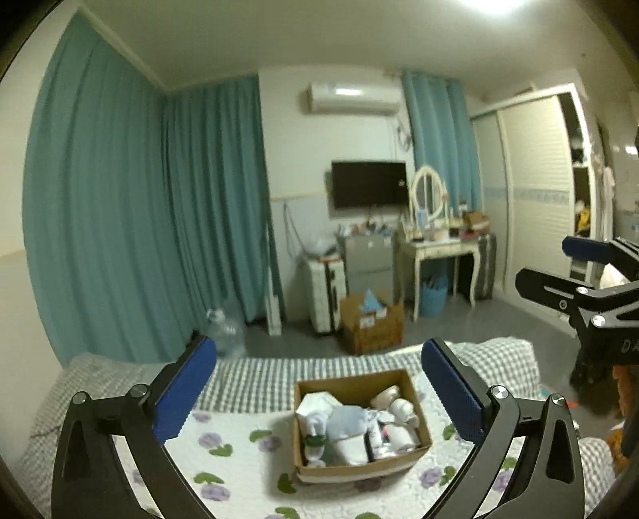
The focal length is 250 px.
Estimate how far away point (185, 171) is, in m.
1.91
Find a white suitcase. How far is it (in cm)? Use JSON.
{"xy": [324, 278], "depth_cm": 186.0}
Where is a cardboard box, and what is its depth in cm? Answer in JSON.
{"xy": [364, 332], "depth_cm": 165.3}
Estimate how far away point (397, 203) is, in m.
2.19
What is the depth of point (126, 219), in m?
1.21
